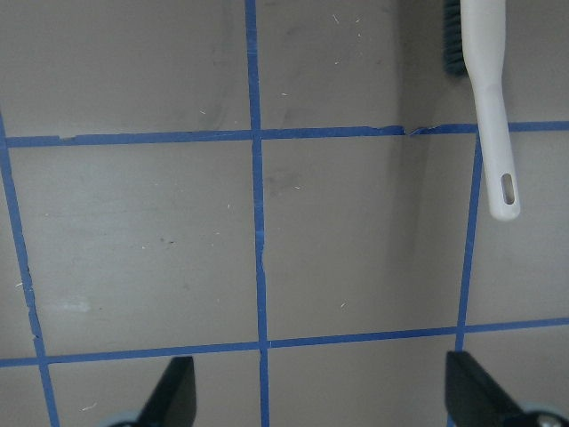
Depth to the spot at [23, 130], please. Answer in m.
~0.391 m

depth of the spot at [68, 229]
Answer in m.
~0.419 m

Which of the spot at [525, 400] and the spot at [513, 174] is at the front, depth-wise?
the spot at [513, 174]

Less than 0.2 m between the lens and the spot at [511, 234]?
no

